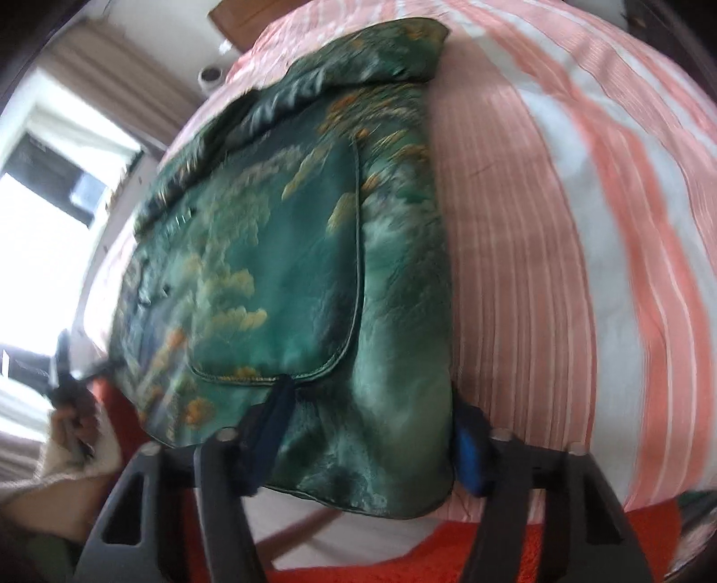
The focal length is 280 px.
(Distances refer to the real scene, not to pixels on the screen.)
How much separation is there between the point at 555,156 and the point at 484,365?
0.117 m

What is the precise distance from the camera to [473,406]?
0.085m

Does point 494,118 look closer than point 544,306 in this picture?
No

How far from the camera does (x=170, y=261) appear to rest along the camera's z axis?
0.746 feet

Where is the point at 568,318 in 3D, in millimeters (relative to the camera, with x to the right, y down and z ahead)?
(82, 4, 85)

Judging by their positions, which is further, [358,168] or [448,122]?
[448,122]

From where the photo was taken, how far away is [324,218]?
0.394 ft

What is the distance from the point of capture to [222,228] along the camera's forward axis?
0.176m

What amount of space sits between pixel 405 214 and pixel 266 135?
0.199 meters

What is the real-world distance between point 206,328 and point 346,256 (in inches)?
4.22

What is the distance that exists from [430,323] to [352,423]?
0.044 m

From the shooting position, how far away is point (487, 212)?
113 mm

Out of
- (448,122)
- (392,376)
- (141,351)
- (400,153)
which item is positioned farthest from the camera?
(141,351)

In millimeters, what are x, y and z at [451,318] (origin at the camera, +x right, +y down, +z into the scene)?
(34, 4, 99)

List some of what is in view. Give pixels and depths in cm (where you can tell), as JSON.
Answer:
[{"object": "bright window", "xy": [58, 180]}, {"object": "wooden headboard", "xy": [232, 22]}, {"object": "jacket", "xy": [396, 336], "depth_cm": 8.8}]

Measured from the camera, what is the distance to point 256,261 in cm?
14.3

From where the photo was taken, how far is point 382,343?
0.293 ft

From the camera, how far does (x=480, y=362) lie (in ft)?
0.319
